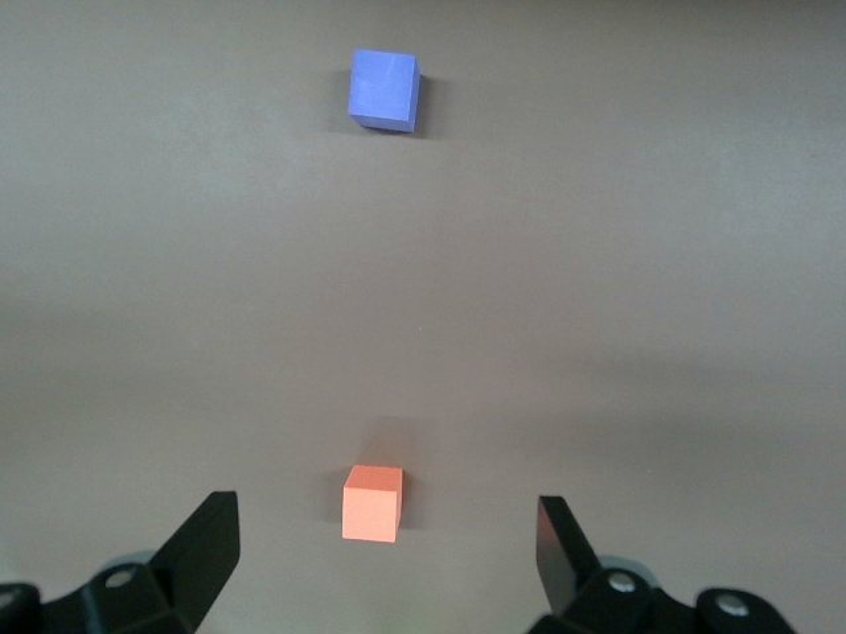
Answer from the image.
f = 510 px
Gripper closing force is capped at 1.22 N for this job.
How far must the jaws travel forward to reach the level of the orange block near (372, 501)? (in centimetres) 39.0 cm
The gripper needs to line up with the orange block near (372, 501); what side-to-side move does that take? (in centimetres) left by 4.6 cm
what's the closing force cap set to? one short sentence The closing force is capped at 1.22 N.
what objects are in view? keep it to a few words Blue block, orange block, black gripper fingers
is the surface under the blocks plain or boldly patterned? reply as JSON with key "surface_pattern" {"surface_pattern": "plain"}
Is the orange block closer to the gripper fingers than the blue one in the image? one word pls Yes
